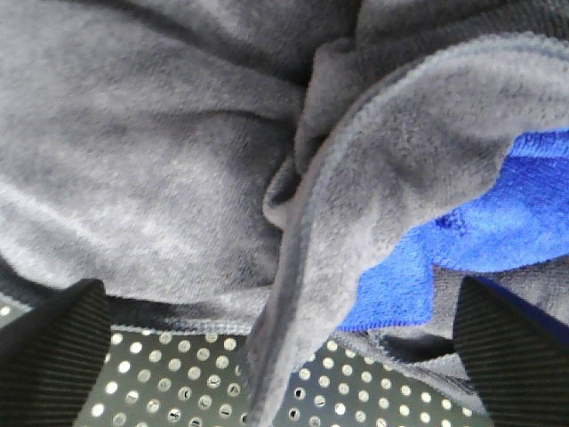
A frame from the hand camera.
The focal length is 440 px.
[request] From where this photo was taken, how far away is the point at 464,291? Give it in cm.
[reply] 11.7cm
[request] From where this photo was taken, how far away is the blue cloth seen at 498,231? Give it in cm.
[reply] 15.8cm
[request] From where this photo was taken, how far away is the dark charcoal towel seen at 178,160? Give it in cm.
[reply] 14.8cm
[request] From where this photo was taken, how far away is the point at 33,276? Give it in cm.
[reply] 17.9cm
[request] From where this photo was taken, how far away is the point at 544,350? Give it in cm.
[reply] 8.6cm
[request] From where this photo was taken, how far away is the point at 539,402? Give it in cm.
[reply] 8.7cm
